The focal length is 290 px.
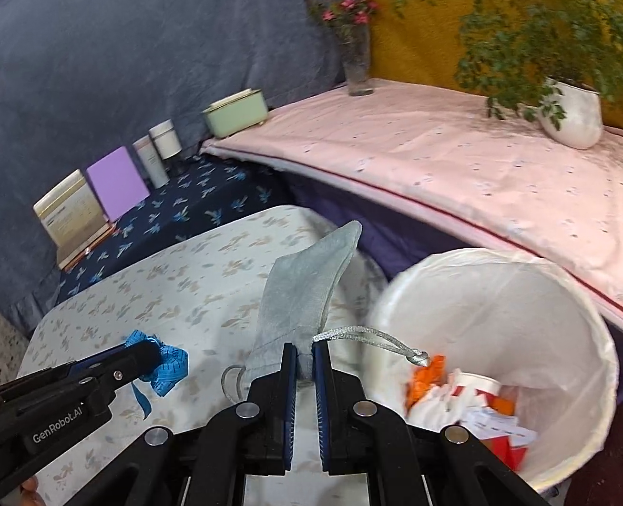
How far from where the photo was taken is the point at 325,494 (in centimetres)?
15.9

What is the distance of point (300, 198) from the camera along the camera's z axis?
88.9cm

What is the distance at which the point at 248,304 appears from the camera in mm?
331

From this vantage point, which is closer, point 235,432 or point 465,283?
point 235,432

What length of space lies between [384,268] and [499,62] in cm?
58.0

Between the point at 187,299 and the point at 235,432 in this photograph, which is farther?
the point at 187,299

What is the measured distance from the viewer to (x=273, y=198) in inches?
33.49

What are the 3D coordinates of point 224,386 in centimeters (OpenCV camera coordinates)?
(-8.3, 12.5, 25.2)

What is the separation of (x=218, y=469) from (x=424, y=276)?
10.62 inches

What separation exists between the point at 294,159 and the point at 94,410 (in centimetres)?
53.9

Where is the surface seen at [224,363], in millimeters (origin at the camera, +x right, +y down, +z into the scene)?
(-88, 110, 274)

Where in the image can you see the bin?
(591, 331)

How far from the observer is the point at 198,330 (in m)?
0.318

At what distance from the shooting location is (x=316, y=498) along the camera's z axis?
158mm

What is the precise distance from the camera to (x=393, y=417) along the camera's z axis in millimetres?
70

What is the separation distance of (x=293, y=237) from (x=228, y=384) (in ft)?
0.740

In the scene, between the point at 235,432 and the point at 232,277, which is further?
the point at 232,277

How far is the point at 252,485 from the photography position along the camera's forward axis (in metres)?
0.174
